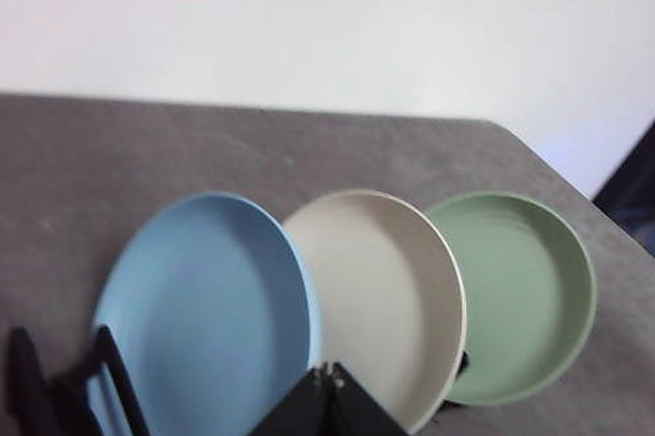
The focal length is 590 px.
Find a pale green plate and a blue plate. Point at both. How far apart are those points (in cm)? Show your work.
Pale green plate: pixel (524, 263), depth: about 54.9 cm
Blue plate: pixel (209, 307), depth: about 40.2 cm
Difference in the image plane: about 26.4 cm
Depth difference = 54.9 - 40.2 = 14.7 cm
Total distance = sqrt(difference in the image plane^2 + depth difference^2) = sqrt(26.4^2 + 14.7^2) = 30.2 cm
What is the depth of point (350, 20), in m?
0.835
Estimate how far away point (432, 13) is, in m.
0.900
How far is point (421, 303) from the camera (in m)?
0.425
